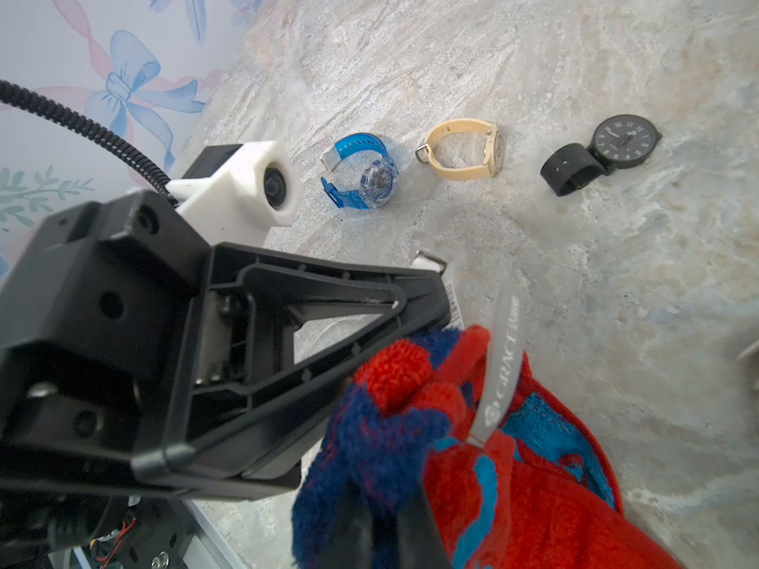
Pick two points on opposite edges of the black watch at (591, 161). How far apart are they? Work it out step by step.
Actual size ≈ 8.5 cm
Endpoints: (551, 187), (652, 123)
Size in pixels = √((652 - 551)² + (187 - 123)²) = 120 px
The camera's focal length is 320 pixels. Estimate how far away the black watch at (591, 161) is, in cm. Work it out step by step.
Depth = focal length × actual size / size in pixels = 320 × 8.5 / 120 = 22.7 cm
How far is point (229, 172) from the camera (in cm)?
14.4
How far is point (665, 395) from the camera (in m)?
0.189
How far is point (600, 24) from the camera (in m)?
0.275
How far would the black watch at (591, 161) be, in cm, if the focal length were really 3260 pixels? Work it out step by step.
Depth = focal length × actual size / size in pixels = 3260 × 8.5 / 120 = 230.9 cm
